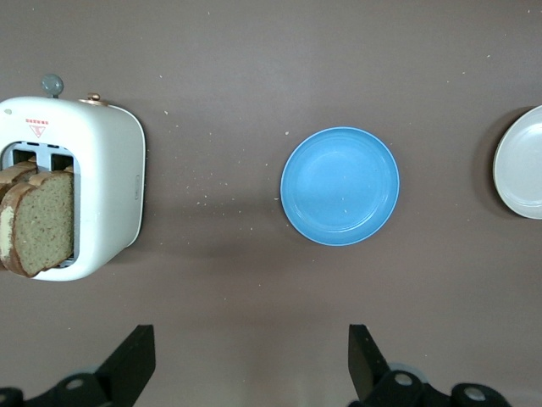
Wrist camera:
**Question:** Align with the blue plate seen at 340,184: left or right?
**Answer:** right

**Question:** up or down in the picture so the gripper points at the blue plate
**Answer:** up

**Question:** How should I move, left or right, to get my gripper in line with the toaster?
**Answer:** left

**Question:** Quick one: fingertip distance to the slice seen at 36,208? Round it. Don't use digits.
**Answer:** thirty centimetres

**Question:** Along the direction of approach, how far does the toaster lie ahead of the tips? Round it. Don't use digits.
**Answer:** twenty-two centimetres

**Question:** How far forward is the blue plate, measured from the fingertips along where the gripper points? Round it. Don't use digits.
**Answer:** forty centimetres

